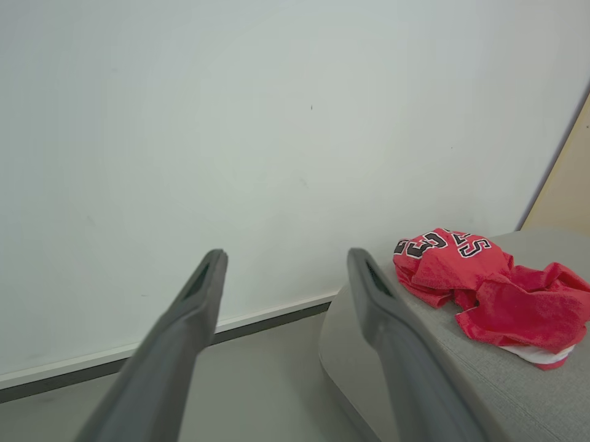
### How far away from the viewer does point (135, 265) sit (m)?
0.553 m.

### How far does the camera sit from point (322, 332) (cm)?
63.6 cm.

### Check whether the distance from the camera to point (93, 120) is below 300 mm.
No.

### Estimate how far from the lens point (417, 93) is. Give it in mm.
769 mm.

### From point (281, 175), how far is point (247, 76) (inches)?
8.1 in.

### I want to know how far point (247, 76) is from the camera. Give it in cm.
53.1 cm.

